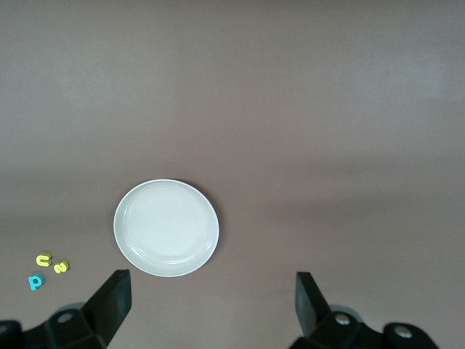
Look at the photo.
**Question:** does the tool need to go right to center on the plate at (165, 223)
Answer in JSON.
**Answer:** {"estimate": false}

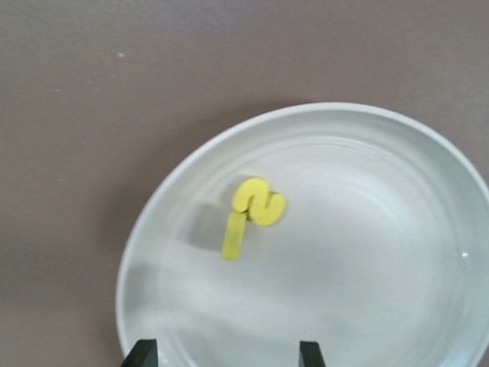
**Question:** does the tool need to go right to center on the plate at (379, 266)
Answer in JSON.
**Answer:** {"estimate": true}

